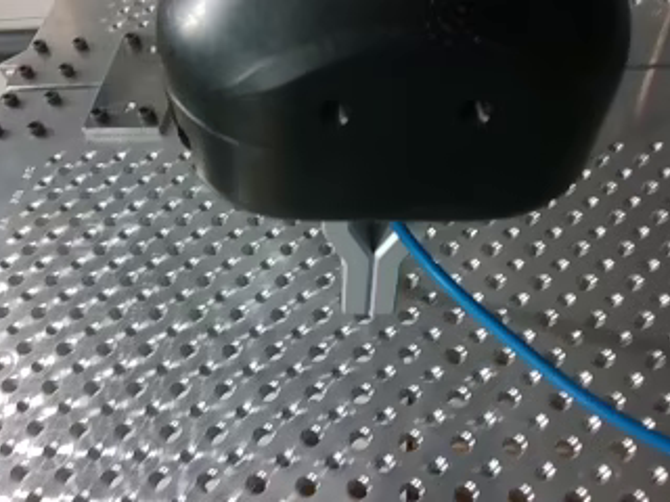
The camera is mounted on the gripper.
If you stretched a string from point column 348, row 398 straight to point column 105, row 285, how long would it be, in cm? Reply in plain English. The distance from point column 348, row 398 to point column 105, row 285 is 13.9 cm.
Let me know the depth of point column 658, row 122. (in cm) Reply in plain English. Point column 658, row 122 has a depth from the camera of 35.6 cm.
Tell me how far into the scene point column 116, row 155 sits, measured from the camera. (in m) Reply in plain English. The depth of point column 116, row 155 is 0.380 m.
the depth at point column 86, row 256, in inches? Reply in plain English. The depth of point column 86, row 256 is 13.1 in.
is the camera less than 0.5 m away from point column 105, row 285 yes
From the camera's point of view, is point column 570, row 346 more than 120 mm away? yes
